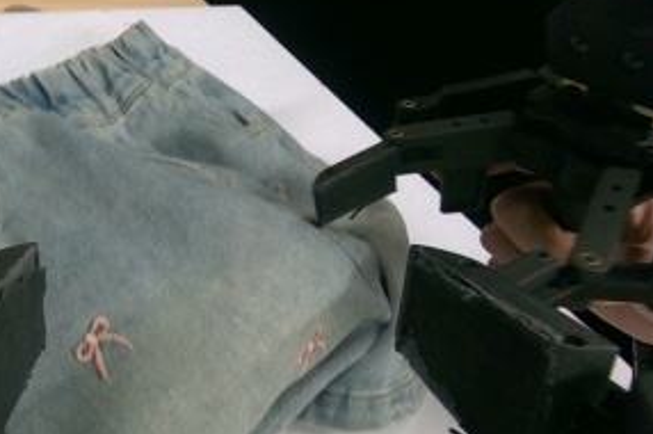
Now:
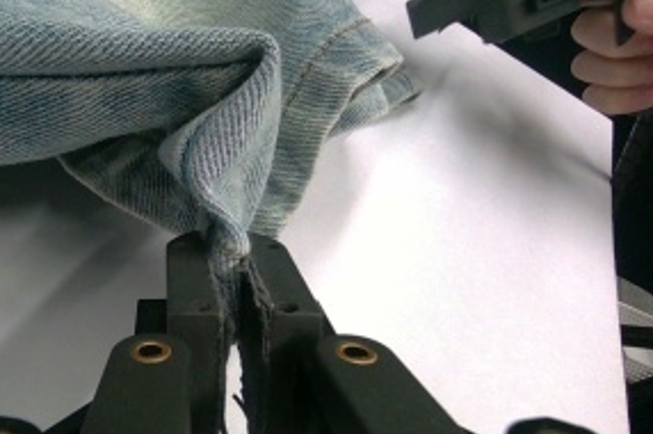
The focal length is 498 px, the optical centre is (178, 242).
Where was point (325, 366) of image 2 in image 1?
on the gripper
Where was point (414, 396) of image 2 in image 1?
on the gripper
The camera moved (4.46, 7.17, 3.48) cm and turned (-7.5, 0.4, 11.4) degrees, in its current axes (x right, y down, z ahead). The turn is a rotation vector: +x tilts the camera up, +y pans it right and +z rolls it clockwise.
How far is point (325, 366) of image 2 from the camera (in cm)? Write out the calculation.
Match in image 1: it moves with the camera, so can't triangulate
Estimated depth ≈ 7.0 cm
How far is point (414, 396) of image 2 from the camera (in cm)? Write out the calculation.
Match in image 1: it moves with the camera, so can't triangulate
Estimated depth ≈ 6.3 cm
